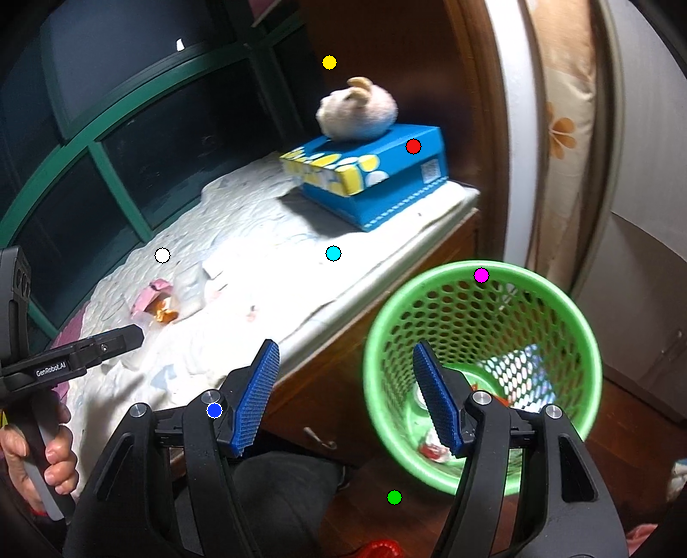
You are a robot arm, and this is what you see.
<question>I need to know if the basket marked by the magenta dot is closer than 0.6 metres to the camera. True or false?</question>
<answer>True</answer>
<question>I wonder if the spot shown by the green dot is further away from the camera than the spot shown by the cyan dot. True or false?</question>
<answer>True</answer>
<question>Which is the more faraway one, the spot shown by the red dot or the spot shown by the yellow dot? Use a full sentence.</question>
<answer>Between the spot shown by the red dot and the spot shown by the yellow dot, the greater distance from the camera belongs to the spot shown by the yellow dot.</answer>
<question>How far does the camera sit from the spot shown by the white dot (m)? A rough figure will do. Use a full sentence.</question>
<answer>Relative to the camera, the spot shown by the white dot sits at a depth of 0.54 metres.</answer>
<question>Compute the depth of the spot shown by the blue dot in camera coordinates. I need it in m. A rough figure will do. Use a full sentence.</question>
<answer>The camera is separated from the spot shown by the blue dot by 0.07 metres.</answer>
